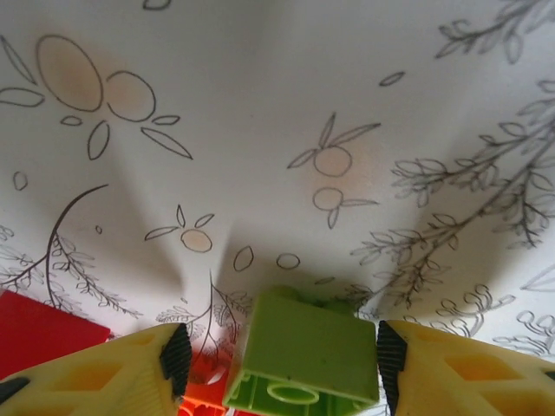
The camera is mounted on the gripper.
Prompt: I need to know: is the red lego @ <44, 334> nearer the camera than the worktop @ <260, 130> is? Return a boolean.
Response: false

Prompt: how far away is the spot at <353, 380> from the worktop @ <260, 130>
Response: 6.2 centimeters

Prompt: If I'm looking through this camera, how far away is the spot at <33, 165>?
Response: 7.2 centimeters

Prompt: Length of the straight line joining the spot at <421, 289> and the lime lego @ <303, 346>?
Response: 3.2 centimeters

Prompt: How much distance separates the camera from the lime lego @ <303, 346>?
Response: 8.1 centimeters

Prompt: I want to know how far the spot at <10, 245> is from the camera.
Response: 9.7 centimeters

